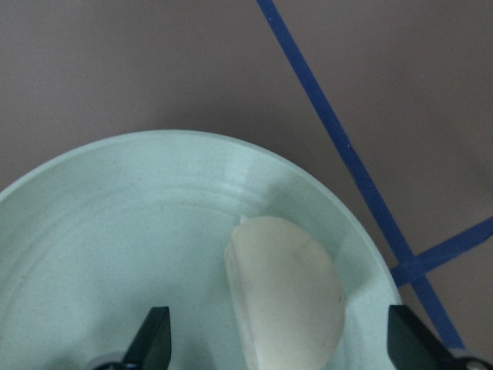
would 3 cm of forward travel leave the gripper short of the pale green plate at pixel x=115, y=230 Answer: no
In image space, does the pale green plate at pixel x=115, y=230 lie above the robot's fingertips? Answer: yes
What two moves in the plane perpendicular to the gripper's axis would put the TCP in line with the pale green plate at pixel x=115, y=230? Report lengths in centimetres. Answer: 7.6 cm left; 3.5 cm up
